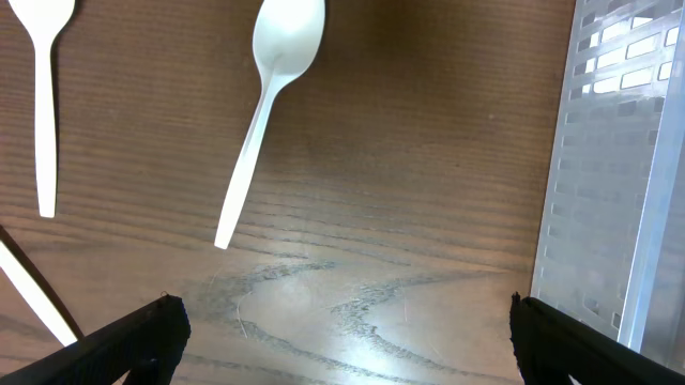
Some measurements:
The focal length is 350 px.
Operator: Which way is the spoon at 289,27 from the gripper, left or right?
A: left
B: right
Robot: A: left
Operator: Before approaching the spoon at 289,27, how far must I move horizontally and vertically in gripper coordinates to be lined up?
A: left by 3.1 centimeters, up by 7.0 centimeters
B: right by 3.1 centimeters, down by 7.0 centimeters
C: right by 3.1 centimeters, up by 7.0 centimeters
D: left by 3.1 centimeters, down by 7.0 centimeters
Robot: A: left by 3.1 centimeters, up by 7.0 centimeters
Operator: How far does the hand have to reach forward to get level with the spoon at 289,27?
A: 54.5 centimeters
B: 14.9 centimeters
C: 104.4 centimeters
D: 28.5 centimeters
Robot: B: 14.9 centimeters
